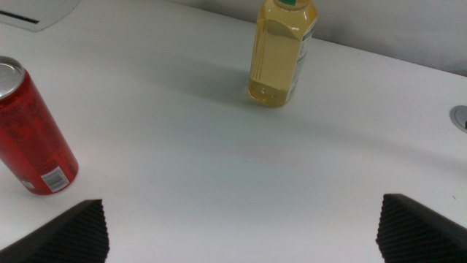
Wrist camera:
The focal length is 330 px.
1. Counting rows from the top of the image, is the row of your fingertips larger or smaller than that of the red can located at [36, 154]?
larger
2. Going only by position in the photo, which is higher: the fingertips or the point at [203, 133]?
the point at [203, 133]
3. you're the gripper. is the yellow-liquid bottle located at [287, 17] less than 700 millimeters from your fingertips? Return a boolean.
true
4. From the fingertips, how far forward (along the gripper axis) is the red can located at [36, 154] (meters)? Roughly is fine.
0.17
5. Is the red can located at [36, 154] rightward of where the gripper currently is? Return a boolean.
false
